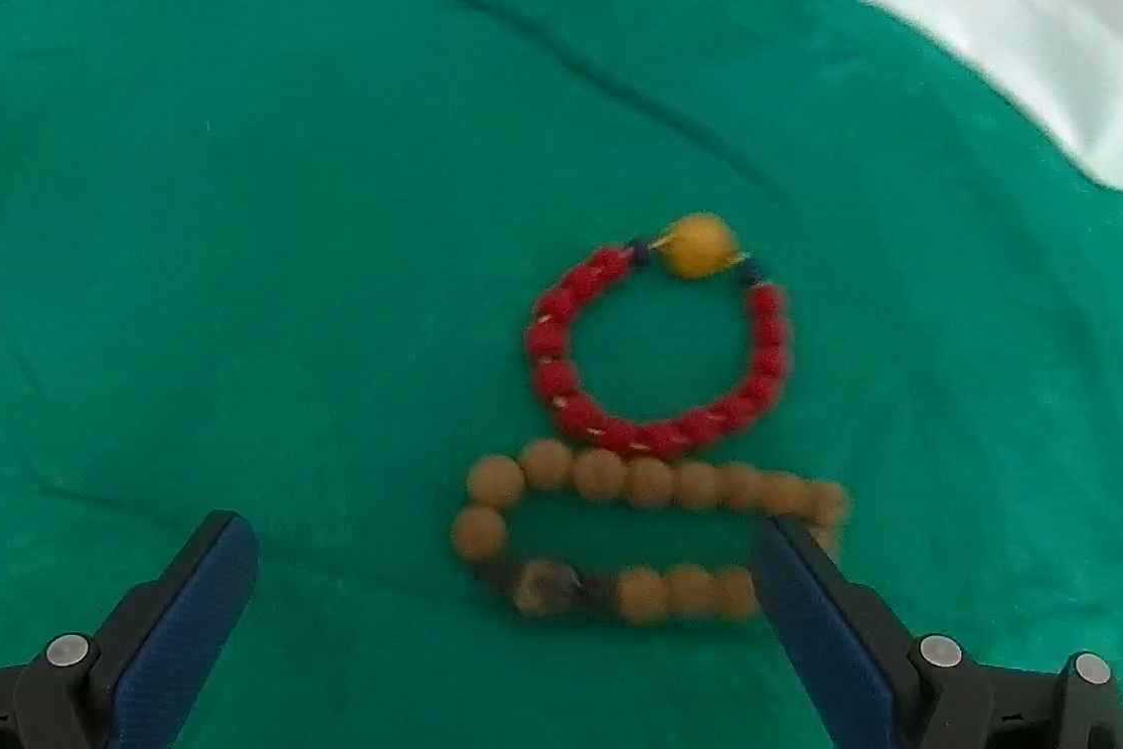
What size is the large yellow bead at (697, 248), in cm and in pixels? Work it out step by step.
True size ≈ 1.8 cm
Opposite edges: (682, 217), (711, 276)
Apparent size = √((711 − 682)² + (276 − 217)²) = 66 px
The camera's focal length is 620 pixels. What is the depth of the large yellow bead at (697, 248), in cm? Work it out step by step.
Distance from the camera = focal length × true size / apparent size = 620 × 1.8 / 66 = 16.9 cm
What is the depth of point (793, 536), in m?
0.10
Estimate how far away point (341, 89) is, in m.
0.19
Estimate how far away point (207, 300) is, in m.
0.15
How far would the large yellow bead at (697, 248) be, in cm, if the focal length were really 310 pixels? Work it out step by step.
Distance from the camera = focal length × true size / apparent size = 310 × 1.8 / 66 = 8.5 cm
